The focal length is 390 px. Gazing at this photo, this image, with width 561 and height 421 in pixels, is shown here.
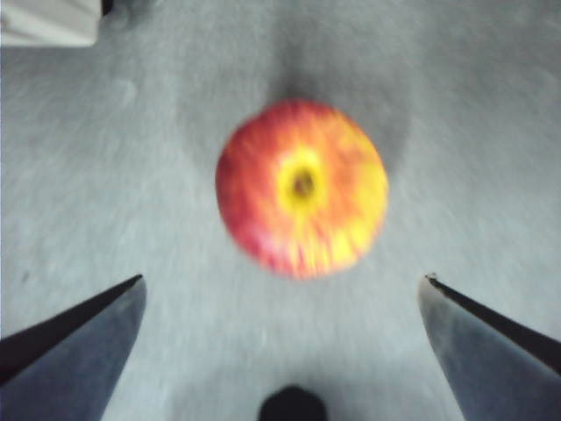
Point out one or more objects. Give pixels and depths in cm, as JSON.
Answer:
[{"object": "apple", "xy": [302, 186], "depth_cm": 15.4}, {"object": "oven", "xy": [48, 21], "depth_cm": 16.4}]

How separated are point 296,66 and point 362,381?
0.587 feet

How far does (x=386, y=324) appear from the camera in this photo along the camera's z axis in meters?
0.221

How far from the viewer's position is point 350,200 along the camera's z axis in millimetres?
153

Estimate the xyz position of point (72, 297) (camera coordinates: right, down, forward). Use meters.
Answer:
(-0.132, 0.054, 0.243)

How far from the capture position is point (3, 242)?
24.4cm

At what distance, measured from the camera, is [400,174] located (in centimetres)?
20.9

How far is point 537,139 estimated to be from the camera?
0.199 metres

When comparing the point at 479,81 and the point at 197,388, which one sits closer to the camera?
the point at 479,81

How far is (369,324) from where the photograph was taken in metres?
0.223

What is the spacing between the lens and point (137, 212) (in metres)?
0.230

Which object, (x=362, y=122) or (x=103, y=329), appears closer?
(x=103, y=329)

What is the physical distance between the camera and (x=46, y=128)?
0.230 m

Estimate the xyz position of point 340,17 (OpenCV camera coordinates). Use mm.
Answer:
(27, -98, 203)

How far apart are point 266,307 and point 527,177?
0.155m

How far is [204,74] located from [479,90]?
142 mm
